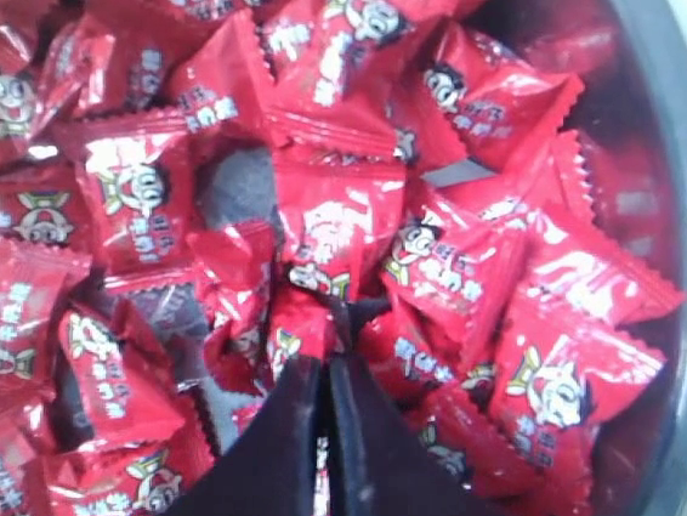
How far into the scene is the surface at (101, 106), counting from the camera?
125 mm

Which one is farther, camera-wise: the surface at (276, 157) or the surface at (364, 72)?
the surface at (276, 157)

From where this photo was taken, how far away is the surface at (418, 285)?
131 mm

